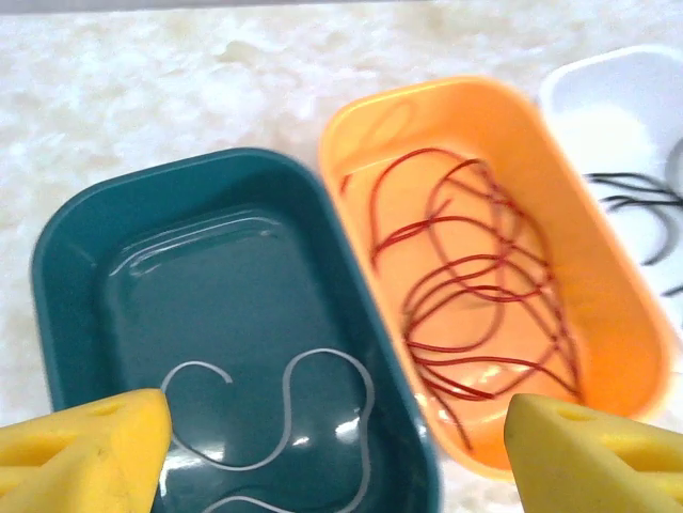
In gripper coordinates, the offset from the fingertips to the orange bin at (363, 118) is 17 mm to the right, 33 mm up and 231 mm forward.
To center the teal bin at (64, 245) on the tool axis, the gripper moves 151 mm to the left and 21 mm down.
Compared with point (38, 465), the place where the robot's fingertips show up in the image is higher.
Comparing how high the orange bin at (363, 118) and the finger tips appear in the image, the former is higher.
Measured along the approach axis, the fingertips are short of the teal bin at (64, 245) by 139 mm.
